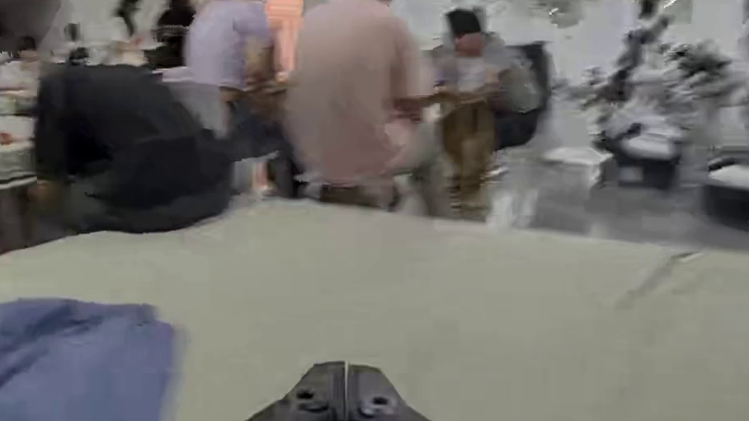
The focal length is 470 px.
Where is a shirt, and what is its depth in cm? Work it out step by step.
Position in the image: (356, 63)
Endpoints: (292, 76), (405, 98)
Span in pixels = √((405 - 292)² + (98 - 76)²) = 115 px
Physical span ≈ 39.0 cm
Depth = focal length · physical span / span in pixels = 470 · 39.0 / 115 = 159.4 cm
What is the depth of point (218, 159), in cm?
106.4
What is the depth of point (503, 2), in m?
7.402
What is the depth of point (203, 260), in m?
0.813
